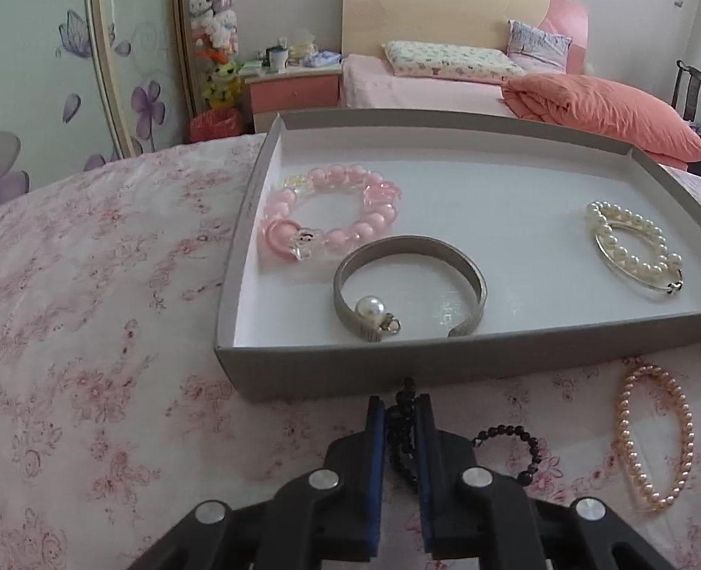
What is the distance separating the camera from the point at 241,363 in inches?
4.42

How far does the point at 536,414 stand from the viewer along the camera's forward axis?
0.408ft

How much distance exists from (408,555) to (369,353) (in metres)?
0.067

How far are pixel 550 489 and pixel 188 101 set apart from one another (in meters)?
2.295

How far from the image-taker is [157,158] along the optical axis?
296mm

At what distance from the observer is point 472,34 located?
5.396ft

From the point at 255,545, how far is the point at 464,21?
2.245 metres

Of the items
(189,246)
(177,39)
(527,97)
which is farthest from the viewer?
(177,39)

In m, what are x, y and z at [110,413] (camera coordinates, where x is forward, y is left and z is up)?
(0.128, 0.106, -0.051)

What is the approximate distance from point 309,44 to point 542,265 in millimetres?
1980

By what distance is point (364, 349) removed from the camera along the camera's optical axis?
108 mm

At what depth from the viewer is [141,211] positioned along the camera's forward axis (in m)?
0.233

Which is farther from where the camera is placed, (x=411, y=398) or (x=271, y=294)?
(x=271, y=294)

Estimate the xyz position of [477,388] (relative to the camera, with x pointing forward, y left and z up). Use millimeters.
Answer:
(134, -49, -40)

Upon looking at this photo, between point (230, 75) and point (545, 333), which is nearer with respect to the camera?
point (545, 333)

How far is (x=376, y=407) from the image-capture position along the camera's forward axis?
4.28 inches

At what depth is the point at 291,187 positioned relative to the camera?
0.216 metres

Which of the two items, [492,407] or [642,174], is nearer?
[492,407]

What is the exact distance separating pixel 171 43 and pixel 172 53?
5.8cm

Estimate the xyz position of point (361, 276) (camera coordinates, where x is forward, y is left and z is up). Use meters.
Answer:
(0.175, -0.005, 0.004)

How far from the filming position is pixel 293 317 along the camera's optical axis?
0.159 m

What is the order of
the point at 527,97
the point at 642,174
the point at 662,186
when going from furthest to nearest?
the point at 527,97 > the point at 642,174 > the point at 662,186

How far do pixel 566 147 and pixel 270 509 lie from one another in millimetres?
334
